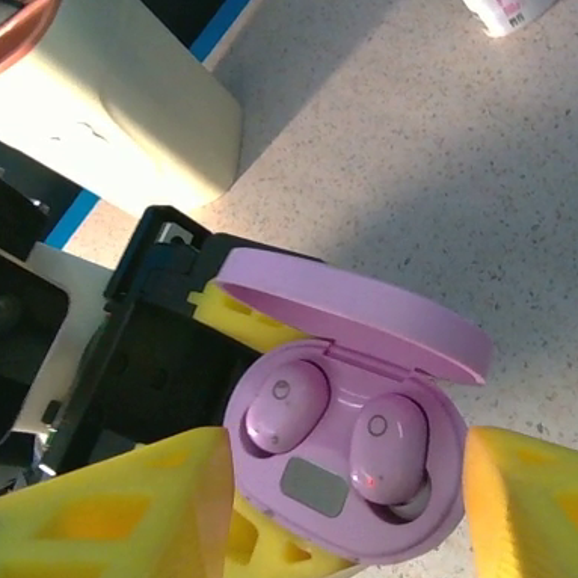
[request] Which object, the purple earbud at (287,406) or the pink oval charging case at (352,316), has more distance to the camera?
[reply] the purple earbud
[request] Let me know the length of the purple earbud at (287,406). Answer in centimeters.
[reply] roughly 2 cm
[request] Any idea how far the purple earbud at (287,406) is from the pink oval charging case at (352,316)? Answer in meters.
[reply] roughly 0.04 m
